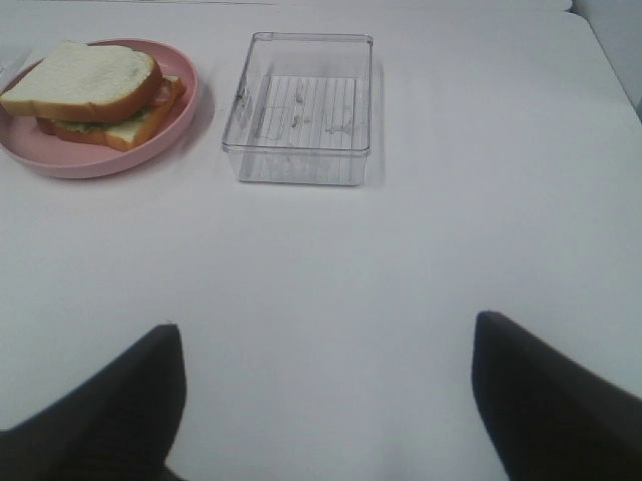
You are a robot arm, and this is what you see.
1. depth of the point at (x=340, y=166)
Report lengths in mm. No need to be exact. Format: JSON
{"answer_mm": 450}
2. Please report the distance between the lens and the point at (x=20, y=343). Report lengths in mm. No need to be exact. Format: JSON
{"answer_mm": 371}
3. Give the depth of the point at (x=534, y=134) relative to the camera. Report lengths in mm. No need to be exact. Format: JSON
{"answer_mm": 512}
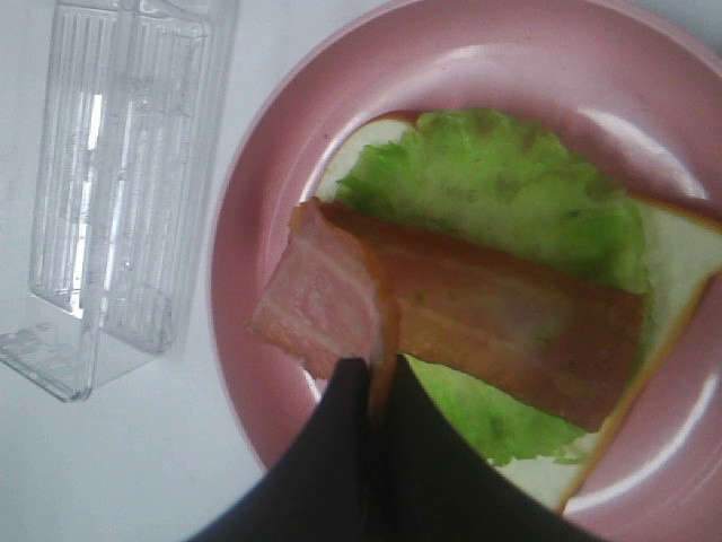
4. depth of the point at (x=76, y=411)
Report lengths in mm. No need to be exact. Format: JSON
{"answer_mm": 339}
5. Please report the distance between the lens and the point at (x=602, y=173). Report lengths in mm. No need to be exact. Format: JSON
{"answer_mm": 163}
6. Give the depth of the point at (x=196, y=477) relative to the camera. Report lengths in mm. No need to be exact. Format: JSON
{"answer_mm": 286}
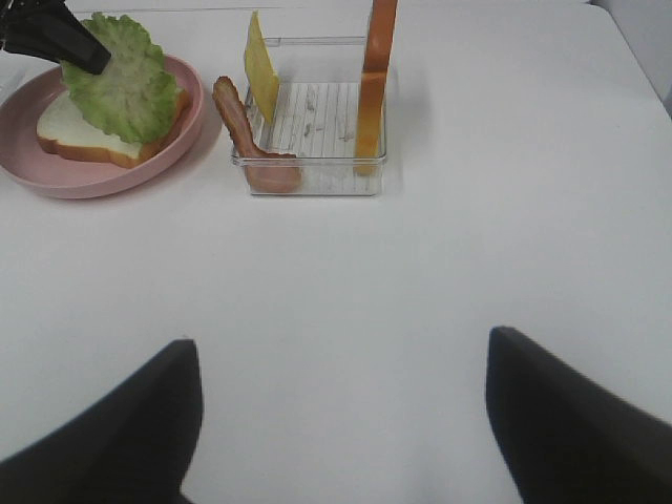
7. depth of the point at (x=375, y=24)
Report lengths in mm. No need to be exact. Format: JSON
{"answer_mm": 400}
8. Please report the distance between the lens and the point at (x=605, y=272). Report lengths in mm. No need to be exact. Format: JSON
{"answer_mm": 407}
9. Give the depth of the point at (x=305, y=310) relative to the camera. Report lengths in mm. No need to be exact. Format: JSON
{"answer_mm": 395}
